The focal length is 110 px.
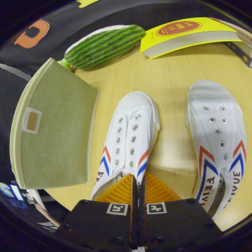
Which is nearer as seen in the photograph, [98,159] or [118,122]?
[118,122]

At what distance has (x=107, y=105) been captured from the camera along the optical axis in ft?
0.841

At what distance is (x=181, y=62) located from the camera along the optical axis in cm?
20.3

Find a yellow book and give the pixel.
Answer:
(186, 35)

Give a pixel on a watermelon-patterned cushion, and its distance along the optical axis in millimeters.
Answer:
(105, 46), 226 millimeters

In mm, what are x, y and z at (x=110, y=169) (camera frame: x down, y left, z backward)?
(66, 22, -138)

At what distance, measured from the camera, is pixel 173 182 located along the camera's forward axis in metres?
0.144

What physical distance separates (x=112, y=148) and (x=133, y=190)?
3.00 inches

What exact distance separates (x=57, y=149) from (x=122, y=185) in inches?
5.86

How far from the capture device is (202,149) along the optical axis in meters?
0.105

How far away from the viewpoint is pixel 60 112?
190mm

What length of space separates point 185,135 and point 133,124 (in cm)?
8.6

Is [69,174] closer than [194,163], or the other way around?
[194,163]

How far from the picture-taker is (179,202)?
2.22 inches

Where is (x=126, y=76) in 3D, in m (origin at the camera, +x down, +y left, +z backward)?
(-0.144, 0.001, -0.262)

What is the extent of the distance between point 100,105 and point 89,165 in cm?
16.4

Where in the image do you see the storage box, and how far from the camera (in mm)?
(57,129), 183 mm

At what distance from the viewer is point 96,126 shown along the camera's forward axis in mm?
255

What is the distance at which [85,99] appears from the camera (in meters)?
0.249

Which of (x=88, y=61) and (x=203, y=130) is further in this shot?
(x=88, y=61)
